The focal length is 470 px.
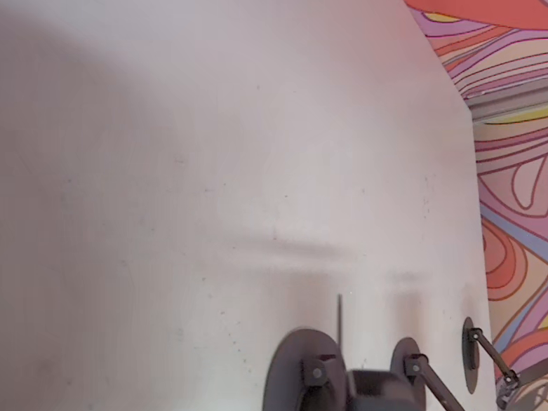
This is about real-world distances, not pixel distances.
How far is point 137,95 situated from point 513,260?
711 millimetres

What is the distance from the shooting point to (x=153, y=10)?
0.178 metres

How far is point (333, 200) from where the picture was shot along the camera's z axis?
0.899 feet

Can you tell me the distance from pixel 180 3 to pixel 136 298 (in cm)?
10.6

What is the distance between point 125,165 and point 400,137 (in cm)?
29.1

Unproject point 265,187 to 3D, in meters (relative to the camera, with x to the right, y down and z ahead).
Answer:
(-0.002, -0.006, 0.217)

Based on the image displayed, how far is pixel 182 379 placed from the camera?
0.511 feet

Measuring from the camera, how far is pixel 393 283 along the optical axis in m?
0.339

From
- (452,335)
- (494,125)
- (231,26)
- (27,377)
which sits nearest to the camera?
(27,377)

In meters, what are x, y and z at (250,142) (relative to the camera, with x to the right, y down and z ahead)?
(-0.009, -0.024, 0.213)

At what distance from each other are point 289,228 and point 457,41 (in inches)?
19.67

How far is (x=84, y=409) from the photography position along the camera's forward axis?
0.417ft

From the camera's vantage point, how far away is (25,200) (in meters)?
0.127

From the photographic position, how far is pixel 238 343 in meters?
0.183

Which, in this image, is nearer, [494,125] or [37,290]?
[37,290]

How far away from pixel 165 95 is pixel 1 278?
0.266 ft

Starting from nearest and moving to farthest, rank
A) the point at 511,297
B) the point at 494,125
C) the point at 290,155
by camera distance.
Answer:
1. the point at 290,155
2. the point at 511,297
3. the point at 494,125

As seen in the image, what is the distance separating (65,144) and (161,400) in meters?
0.076

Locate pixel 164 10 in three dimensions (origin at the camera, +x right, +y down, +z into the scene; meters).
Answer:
(-0.037, -0.063, 0.184)

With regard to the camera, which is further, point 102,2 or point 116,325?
point 102,2

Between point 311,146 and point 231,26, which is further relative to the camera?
point 311,146

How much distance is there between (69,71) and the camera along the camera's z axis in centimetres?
14.6

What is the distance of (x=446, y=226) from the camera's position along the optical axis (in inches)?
19.67
